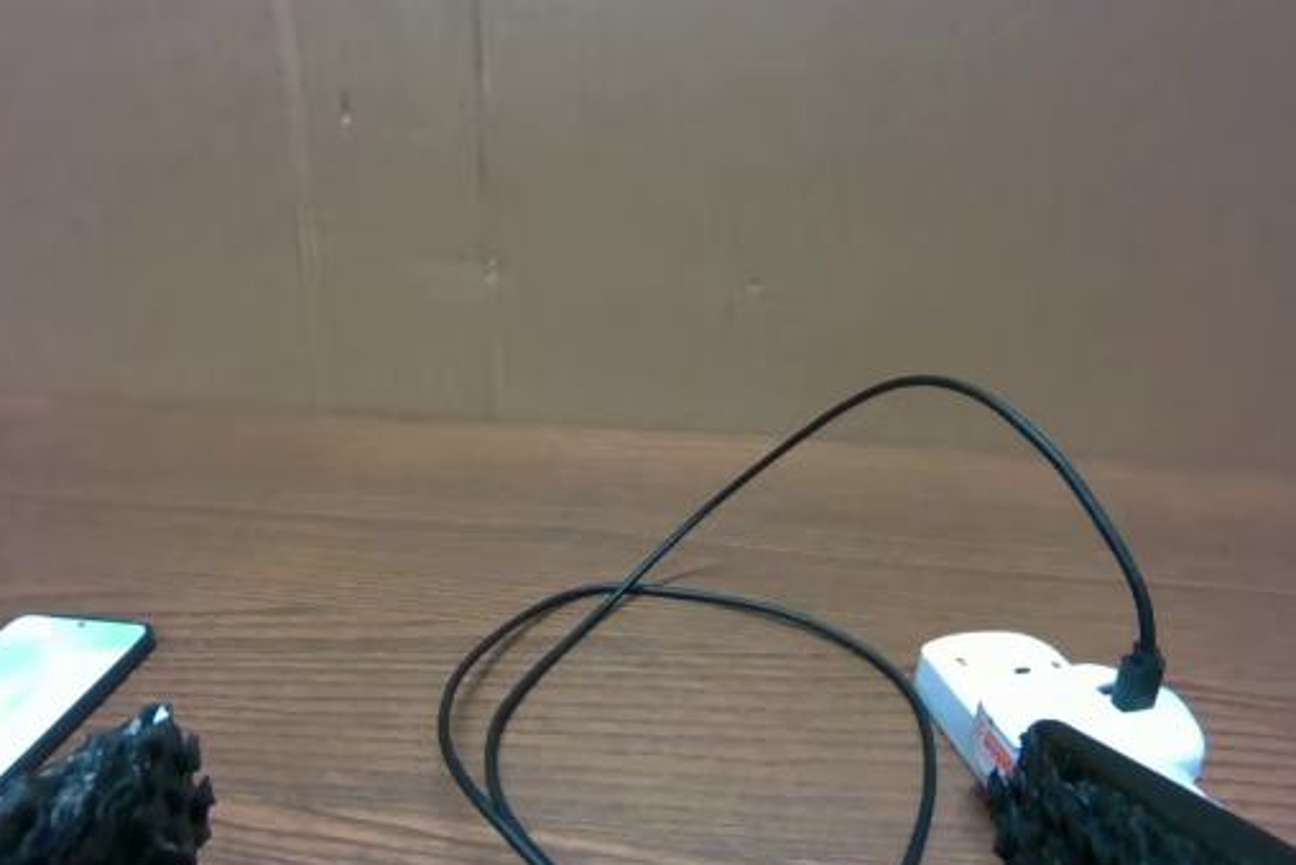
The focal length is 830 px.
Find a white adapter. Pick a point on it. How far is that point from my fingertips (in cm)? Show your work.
Where the fingertips would meet: pixel (613, 759), depth ~ 9.5 cm
White adapter: pixel (993, 700), depth ~ 30.1 cm
Ahead = object depth - fingertip depth = 30.1 - 9.5 = 20.6 cm
Right of the fingertips ~ 13.9 cm
Down from the fingertips ~ 5.5 cm
Distance = sqrt(ahead**2 + right**2 + down**2) = sqrt(20.6**2 + 13.9**2 + 5.5**2) = 25.5 cm
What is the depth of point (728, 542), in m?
0.492
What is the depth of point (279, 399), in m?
0.674
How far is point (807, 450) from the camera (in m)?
0.607
